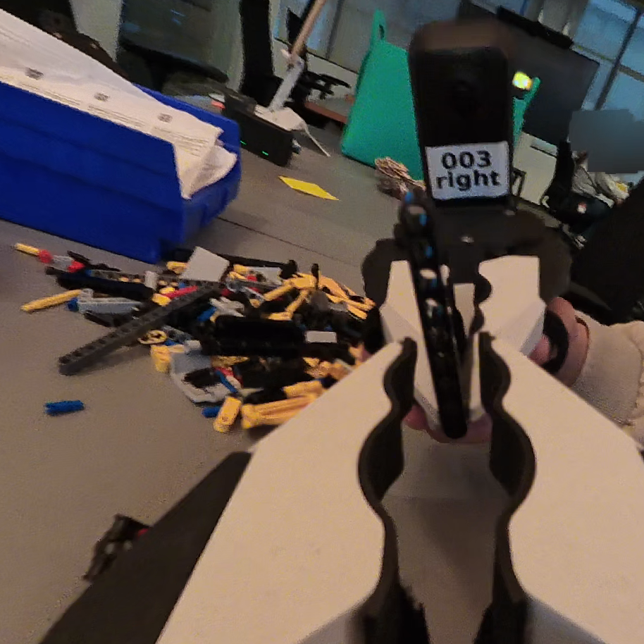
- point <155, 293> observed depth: 43.2 cm
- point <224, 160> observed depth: 64.3 cm
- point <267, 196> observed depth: 85.6 cm
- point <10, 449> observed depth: 29.1 cm
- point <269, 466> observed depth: 9.3 cm
